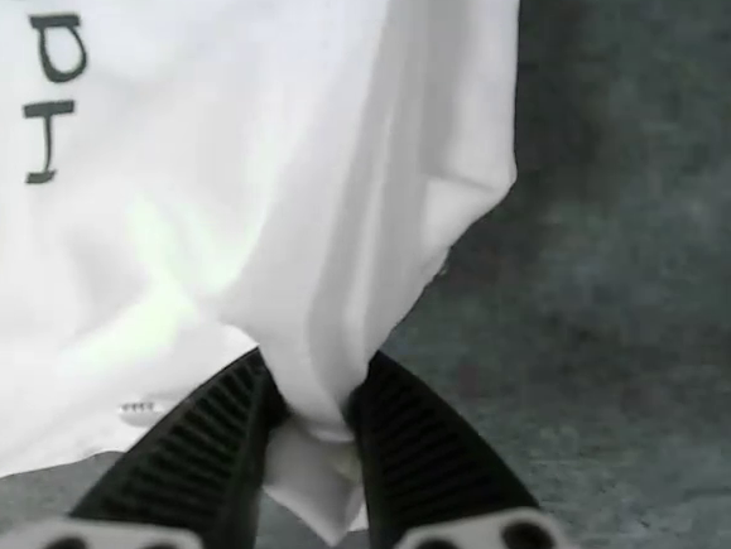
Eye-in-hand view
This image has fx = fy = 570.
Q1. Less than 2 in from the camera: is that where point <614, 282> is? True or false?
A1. False

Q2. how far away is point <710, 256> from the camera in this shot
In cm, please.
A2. Roughly 15.1 cm

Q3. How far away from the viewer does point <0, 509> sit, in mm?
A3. Roughly 213 mm

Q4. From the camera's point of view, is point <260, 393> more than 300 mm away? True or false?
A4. False

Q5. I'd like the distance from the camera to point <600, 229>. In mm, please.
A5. Roughly 147 mm

